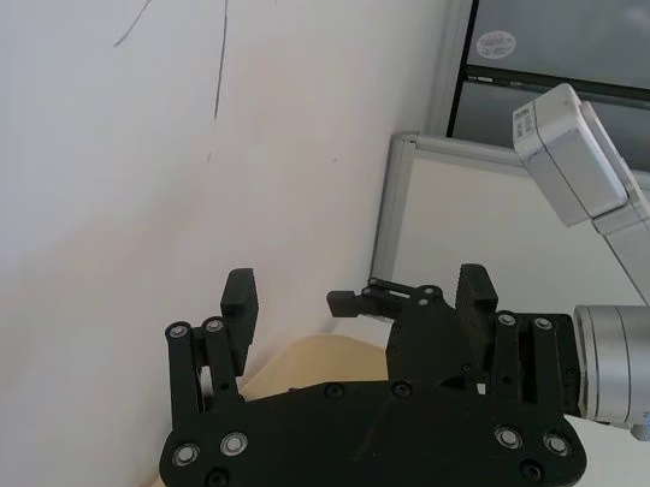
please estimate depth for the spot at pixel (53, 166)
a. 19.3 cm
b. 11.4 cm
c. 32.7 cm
a
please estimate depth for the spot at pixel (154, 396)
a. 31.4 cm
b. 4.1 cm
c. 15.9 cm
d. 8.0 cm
a
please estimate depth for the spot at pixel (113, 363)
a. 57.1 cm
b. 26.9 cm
b
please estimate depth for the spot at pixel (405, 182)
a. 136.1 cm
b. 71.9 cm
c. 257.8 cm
b
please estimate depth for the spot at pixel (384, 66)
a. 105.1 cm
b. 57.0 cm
b
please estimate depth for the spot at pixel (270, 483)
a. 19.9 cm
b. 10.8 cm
b
